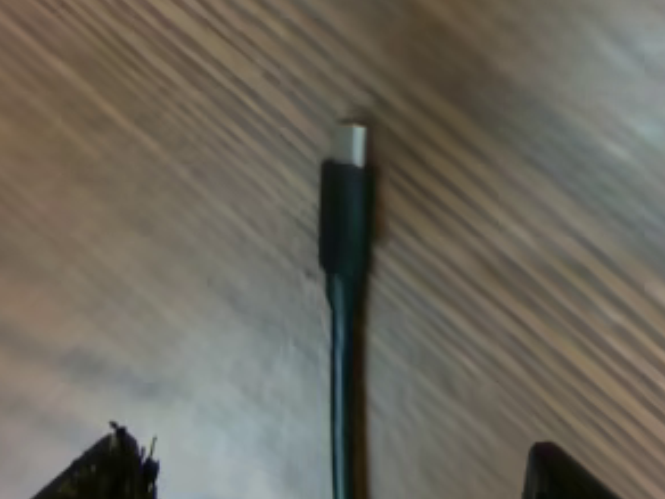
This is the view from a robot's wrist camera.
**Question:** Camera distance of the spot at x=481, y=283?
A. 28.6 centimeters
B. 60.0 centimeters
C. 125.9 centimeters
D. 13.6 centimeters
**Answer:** D

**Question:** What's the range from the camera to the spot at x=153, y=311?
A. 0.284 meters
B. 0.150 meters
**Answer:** B

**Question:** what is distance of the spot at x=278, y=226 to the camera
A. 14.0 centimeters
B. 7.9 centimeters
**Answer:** A

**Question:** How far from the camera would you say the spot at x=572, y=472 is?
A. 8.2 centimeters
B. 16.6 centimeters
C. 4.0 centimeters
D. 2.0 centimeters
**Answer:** A

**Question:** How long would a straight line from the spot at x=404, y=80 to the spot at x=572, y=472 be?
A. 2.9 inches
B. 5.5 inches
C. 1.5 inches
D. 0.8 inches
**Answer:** A

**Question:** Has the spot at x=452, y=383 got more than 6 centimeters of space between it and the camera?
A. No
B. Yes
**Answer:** B

